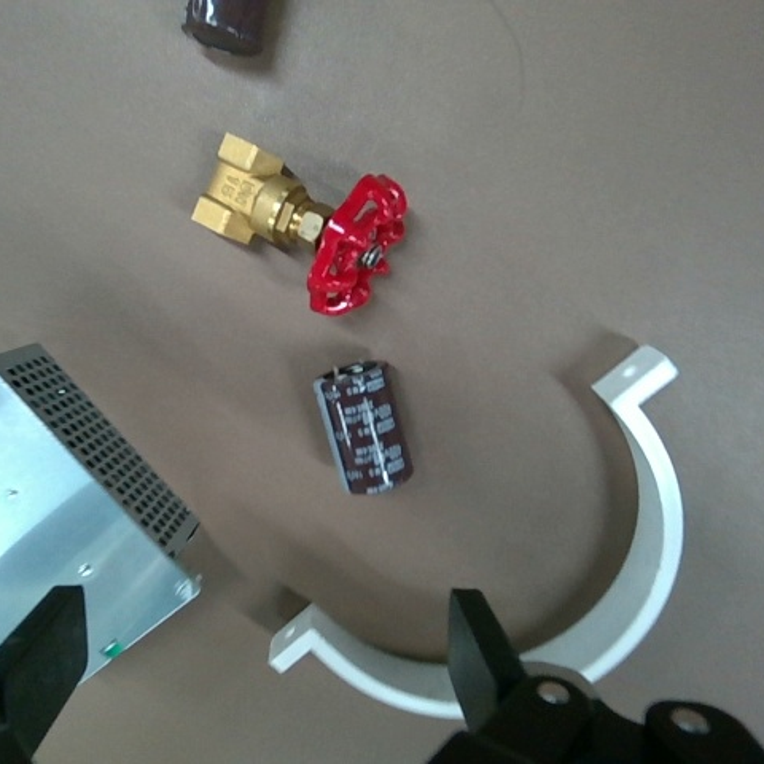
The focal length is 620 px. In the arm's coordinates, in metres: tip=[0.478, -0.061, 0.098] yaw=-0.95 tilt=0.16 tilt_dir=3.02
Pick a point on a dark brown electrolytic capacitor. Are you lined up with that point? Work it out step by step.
Dark brown electrolytic capacitor: at (225, 24)
Where the gripper would land: (308, 482)
Error right in the picture ≈ -0.022 m
Error up in the picture ≈ 0.173 m
Picture right, in the arm's axes = (cos(yaw), sin(yaw)) = (cos(-0.95), sin(-0.95)) = (0.582, -0.813)
Picture up, in the arm's axes = (-sin(yaw), cos(yaw)) = (0.813, 0.582)
Move = error right × picture right + error up × picture up = -0.022 × (0.582, -0.813) + 0.173 × (0.813, 0.582) = (0.128, 0.119) m
New position = tip + move = (0.478, -0.061) + (0.128, 0.119) = (0.606, 0.058) m
Length of the move = √(0.128² + 0.119²) = 0.175 m
Lined up (within 0.02 m)? 0.175 ≥ 0.02, so no
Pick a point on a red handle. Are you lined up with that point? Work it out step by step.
Red handle: at (366, 226)
Where the gripper would land: (308, 482)
Error right in the picture ≈ 0.025 m
Error up in the picture ≈ 0.105 m
Picture right, in the arm's axes = (cos(yaw), sin(yaw)) = (cos(-0.95), sin(-0.95)) = (0.582, -0.813)
Picture up, in the arm's axes = (-sin(yaw), cos(yaw)) = (0.813, 0.582)
Move = error right × picture right + error up × picture up = 0.025 × (0.582, -0.813) + 0.105 × (0.813, 0.582) = (0.100, 0.041) m
New position = tip + move = (0.478, -0.061) + (0.100, 0.041) = (0.578, -0.020) m
Length of the move = √(0.100² + 0.041²) = 0.108 m
Lined up (within 0.02 m)? 0.108 ≥ 0.02, so no
